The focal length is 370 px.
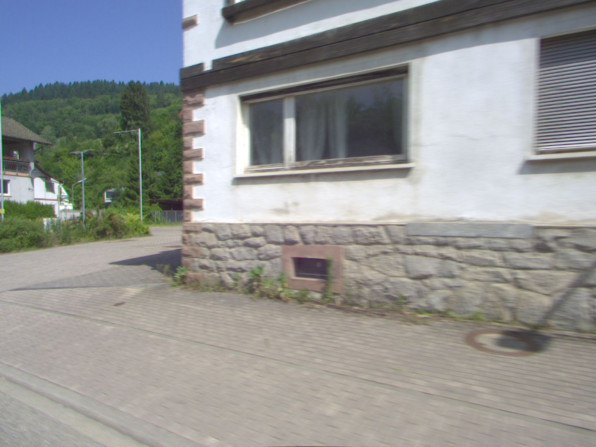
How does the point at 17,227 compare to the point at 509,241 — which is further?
the point at 17,227

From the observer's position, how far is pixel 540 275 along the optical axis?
425cm

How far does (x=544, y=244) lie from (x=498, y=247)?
1.56 ft

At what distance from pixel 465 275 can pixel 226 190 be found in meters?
4.17

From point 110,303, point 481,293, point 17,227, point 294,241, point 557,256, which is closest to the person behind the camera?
point 557,256

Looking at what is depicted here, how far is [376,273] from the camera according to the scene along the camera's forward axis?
5.23m

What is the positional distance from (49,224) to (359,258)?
64.5ft

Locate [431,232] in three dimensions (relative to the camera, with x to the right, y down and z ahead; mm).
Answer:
(1787, 120, 4843)

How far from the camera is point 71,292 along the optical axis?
7.34 metres

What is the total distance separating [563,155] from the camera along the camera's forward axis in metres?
4.15

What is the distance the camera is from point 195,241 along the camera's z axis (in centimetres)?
693

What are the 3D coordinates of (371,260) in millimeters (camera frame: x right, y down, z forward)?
(1068, 510, 5270)

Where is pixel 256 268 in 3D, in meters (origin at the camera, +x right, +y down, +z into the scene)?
(-0.71, 0.73, 6.24)

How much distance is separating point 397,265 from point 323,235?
119 centimetres

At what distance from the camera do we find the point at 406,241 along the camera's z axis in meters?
5.03

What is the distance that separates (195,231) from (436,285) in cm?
438

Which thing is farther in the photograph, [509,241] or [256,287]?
[256,287]

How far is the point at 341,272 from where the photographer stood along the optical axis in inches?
215

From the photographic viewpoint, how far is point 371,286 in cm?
524

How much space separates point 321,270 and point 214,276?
206 centimetres

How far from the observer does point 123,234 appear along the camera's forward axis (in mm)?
22802

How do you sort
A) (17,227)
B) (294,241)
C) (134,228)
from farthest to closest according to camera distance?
(134,228)
(17,227)
(294,241)

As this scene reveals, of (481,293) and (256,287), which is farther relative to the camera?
(256,287)
